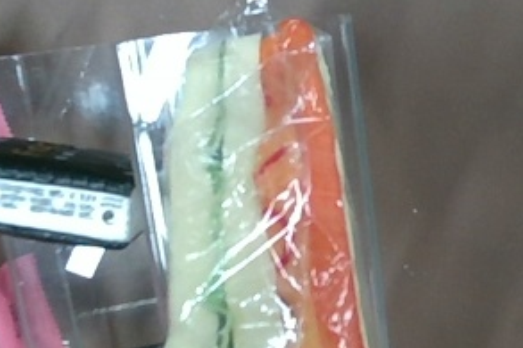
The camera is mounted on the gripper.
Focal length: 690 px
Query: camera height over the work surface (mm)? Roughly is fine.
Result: approx. 378 millimetres
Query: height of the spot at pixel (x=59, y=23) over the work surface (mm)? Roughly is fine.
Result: approx. 0 millimetres
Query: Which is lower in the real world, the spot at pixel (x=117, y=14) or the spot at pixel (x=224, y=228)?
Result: the spot at pixel (x=117, y=14)
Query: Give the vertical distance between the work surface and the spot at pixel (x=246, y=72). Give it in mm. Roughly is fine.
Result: approx. 170 millimetres
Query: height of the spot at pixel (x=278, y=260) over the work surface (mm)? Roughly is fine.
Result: approx. 214 millimetres
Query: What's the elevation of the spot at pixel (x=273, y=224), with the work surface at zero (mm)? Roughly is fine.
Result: approx. 207 millimetres
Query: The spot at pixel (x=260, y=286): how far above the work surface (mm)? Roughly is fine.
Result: approx. 219 millimetres
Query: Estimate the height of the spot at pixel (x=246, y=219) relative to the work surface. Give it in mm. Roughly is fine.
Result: approx. 205 millimetres
